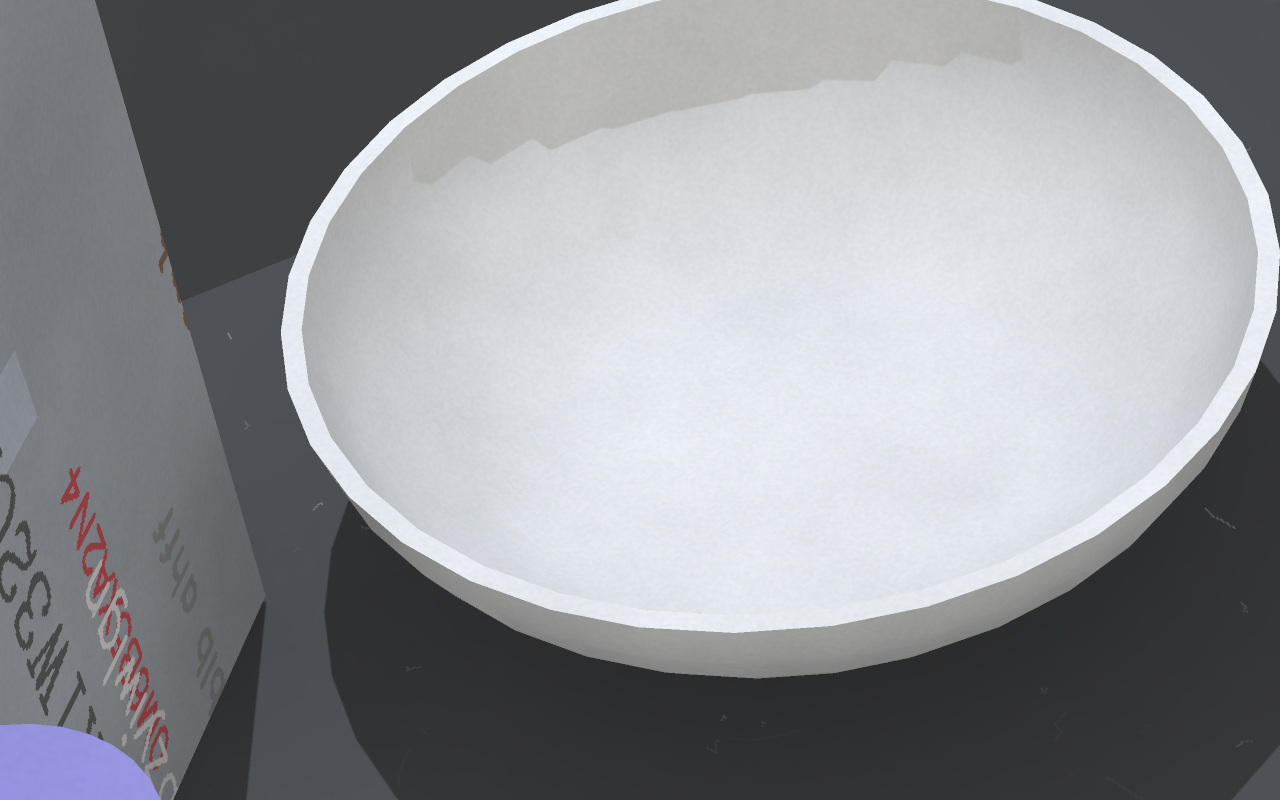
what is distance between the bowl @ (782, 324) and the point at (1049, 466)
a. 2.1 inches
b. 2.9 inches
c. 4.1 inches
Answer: a
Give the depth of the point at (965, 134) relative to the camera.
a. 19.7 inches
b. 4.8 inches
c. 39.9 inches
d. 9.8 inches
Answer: a
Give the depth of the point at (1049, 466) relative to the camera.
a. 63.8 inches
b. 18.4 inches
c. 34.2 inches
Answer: b
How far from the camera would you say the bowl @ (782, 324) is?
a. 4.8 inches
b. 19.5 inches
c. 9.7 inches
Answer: b
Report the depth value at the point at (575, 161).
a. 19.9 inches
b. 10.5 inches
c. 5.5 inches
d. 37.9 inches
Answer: a
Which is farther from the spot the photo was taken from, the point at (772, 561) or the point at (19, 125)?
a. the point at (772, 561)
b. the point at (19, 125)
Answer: a
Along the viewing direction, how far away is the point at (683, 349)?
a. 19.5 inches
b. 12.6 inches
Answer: a
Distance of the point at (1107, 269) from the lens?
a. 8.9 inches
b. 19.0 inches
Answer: b
